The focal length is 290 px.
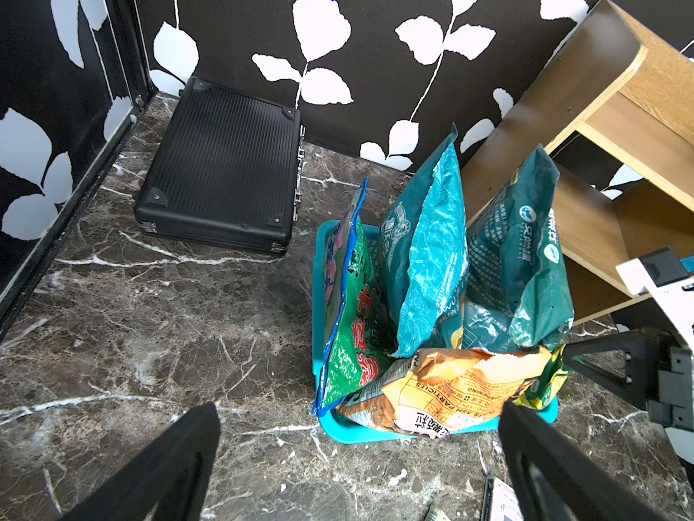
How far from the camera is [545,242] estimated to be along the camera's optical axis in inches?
10.36

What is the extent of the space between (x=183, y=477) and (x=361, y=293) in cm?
21.2

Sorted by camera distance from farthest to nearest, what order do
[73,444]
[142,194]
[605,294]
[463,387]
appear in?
[605,294] → [142,194] → [73,444] → [463,387]

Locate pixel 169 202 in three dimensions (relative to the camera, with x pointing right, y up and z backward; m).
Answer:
(-0.231, 0.071, -0.394)

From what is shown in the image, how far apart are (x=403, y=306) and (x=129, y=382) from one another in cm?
32.5

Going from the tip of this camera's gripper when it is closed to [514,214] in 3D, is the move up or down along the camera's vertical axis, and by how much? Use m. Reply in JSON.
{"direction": "up", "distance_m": 0.094}

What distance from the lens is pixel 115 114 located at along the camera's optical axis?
0.528m

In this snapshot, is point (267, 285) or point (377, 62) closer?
point (267, 285)

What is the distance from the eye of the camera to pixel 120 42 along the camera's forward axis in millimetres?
491

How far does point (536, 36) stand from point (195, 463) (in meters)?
0.679

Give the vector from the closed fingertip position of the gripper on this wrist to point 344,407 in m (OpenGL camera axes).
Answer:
(-0.007, -0.093, -0.207)

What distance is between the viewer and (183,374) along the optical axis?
36.4 cm

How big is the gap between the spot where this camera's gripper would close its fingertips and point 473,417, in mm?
227

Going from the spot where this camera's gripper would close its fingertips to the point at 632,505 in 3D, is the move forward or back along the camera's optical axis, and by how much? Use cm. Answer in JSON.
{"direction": "back", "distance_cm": 3.9}

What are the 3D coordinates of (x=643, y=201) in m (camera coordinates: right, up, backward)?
(0.593, 0.110, -0.548)

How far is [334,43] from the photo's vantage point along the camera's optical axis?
504 mm

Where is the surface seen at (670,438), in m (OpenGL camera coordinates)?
(0.732, -0.376, -0.631)

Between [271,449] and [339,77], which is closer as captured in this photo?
[271,449]

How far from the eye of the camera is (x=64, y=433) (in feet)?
1.017

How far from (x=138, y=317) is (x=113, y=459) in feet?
0.463

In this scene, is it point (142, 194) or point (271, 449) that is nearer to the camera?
point (271, 449)

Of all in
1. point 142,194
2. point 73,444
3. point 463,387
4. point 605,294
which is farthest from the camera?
point 605,294

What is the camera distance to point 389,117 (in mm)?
612

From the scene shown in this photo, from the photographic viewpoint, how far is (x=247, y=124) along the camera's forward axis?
1.668 feet

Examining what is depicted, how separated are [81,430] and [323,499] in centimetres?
26.5

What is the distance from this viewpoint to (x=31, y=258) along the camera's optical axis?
40.8 centimetres

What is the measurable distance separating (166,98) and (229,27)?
17.1cm
